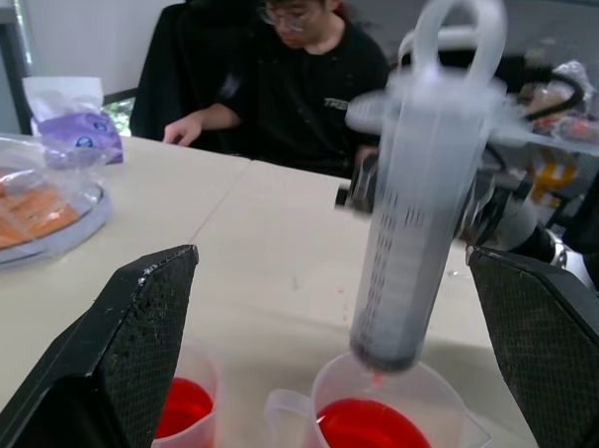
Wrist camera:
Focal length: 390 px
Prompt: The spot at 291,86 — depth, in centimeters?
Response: 99.7 centimeters

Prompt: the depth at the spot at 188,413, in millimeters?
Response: 247 millimeters

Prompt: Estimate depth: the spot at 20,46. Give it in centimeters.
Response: 85.0 centimeters

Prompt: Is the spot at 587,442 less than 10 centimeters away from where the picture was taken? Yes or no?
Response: yes

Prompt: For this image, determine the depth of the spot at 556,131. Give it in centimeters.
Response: 137.2 centimeters

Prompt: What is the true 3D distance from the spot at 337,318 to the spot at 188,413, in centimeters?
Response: 19.4 centimeters

